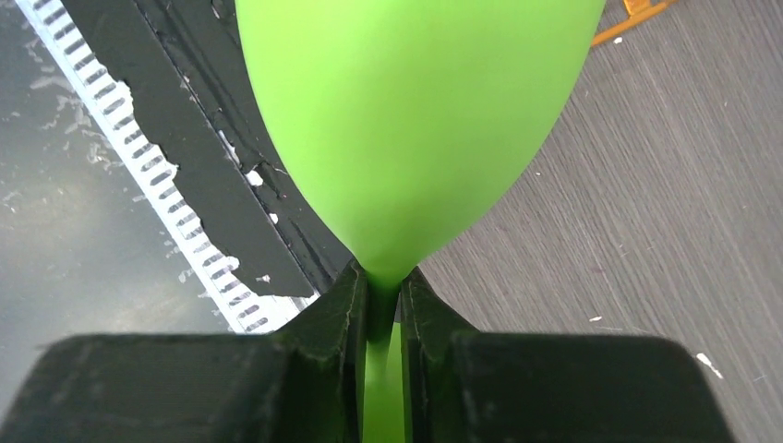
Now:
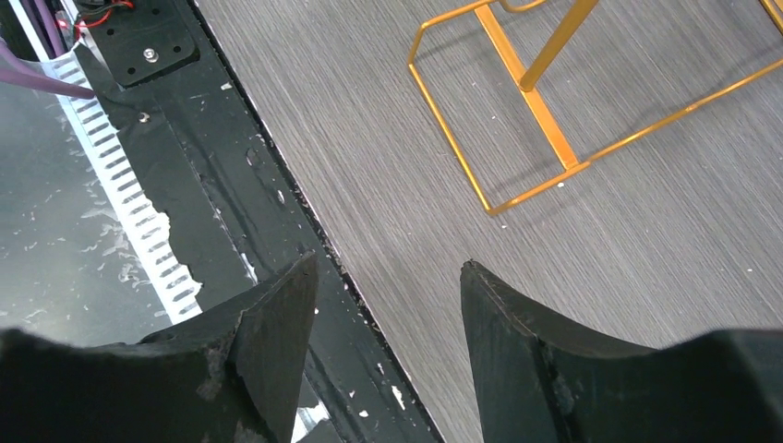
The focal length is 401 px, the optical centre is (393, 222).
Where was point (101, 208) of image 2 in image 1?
[50, 75]
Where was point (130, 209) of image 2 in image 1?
[84, 77]
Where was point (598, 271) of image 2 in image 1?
[649, 156]
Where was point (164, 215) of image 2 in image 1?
[124, 85]
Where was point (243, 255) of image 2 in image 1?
[220, 132]
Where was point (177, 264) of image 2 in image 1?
[148, 143]
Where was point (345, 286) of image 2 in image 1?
hidden
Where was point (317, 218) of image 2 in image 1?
hidden
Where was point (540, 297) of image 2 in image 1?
[571, 186]
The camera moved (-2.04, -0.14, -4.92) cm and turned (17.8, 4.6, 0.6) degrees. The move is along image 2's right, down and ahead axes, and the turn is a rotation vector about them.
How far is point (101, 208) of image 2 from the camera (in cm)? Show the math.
In image 1: (50, 75)
Lens distortion: small
Corrected for the turn = (50, 75) rotated by (-17.8, -4.6, -0.6) degrees = (14, 204)
Disparity in x = 14 - 101 = -87 px
Pixels from centre = 14 - 393 = -379 px
Depth = (focal length × move right - pixels from centre × move ahead) / disparity = (401 × (-2.04) - (-379) × (-4.92)) / (-87) = (-818.04 - 1864.68) / (-87) = -2682.72 / (-87) = 30.8 cm
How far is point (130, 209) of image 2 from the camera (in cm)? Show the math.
In image 1: (84, 77)
Lens distortion: small
Corrected for the turn = (84, 77) rotated by (-17.8, -4.6, -0.6) degrees = (50, 206)
Disparity in x = 50 - 130 = -80 px
Pixels from centre = 50 - 393 = -343 px
Depth = (focal length × move right - pixels from centre × move ahead) / disparity = (401 × (-2.04) - (-343) × (-4.92)) / (-80) = (-818.04 - 1687.56) / (-80) = -2505.6 / (-80) = 31.3 cm
